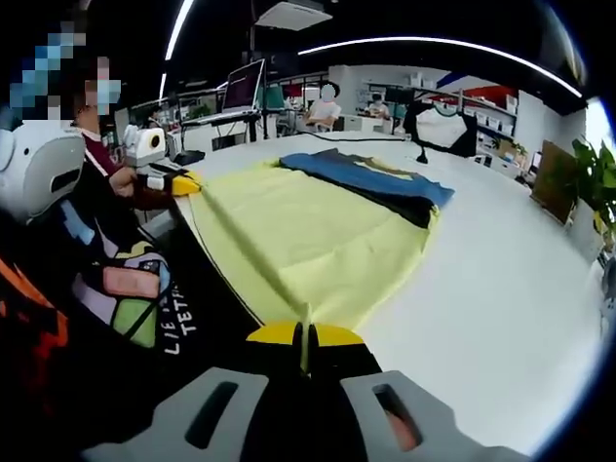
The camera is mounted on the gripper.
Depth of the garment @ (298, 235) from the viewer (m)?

0.210 metres

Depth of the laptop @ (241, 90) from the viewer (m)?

0.770 metres

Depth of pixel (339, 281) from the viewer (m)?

0.159 metres

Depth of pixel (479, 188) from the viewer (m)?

0.390 metres

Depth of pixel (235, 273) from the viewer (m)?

0.167 metres

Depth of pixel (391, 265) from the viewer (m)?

0.172 metres

